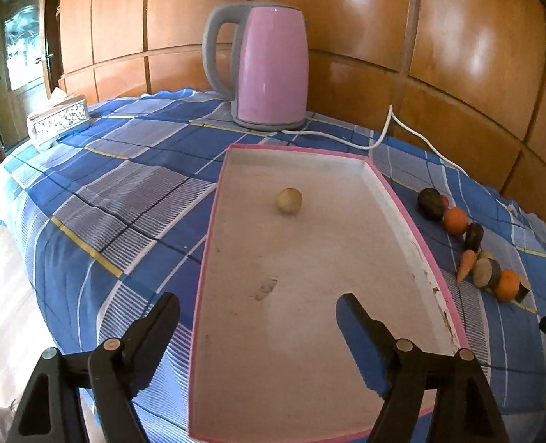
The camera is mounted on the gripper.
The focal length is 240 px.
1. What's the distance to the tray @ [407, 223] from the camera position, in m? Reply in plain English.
Seen from the camera, the tray @ [407, 223] lies at a depth of 0.216 m.
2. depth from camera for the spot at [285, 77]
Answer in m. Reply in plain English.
Measured from the camera, the spot at [285, 77] is 0.359 m away.
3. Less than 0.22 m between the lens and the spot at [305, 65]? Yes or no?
no
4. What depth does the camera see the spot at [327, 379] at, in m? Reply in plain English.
From the lens, the spot at [327, 379] is about 0.128 m away.
